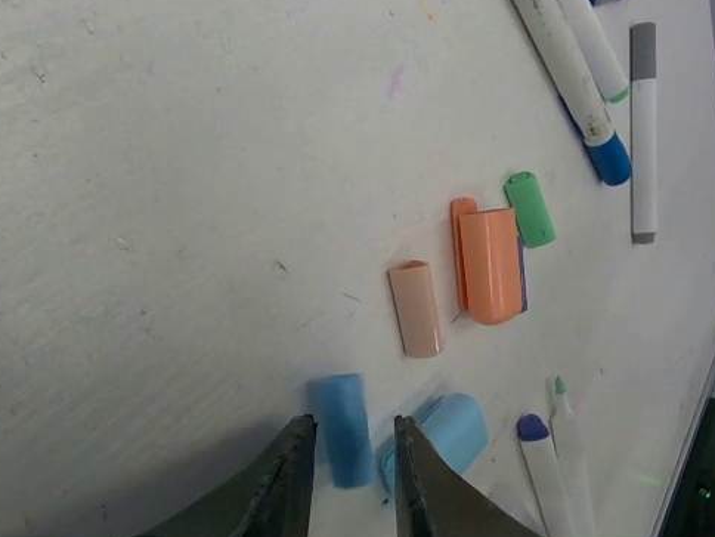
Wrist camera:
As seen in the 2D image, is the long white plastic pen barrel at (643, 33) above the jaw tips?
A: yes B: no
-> A
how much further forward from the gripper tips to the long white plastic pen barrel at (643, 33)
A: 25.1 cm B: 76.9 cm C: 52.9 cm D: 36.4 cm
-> A
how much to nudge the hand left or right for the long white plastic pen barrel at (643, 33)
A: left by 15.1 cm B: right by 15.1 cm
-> B
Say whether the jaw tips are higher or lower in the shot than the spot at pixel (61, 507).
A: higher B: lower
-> A
